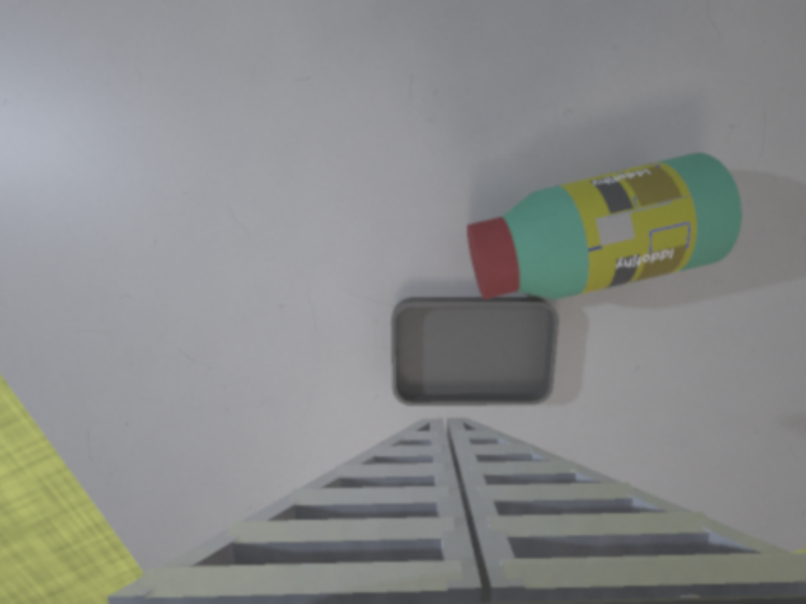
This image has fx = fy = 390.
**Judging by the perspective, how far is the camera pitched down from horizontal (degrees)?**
76 deg

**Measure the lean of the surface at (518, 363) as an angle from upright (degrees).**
90 deg

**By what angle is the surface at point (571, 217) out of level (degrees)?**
31 deg

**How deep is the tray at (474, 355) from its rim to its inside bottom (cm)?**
0.8 cm

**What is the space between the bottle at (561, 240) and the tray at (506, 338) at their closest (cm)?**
0.7 cm

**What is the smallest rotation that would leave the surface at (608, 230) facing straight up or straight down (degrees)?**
10 deg

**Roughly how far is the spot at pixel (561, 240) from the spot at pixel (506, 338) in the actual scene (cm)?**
6.3 cm

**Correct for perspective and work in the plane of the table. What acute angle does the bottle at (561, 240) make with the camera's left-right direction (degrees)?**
14 deg

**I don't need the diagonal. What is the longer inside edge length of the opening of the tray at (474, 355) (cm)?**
7.0 cm

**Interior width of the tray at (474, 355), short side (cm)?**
4.6 cm

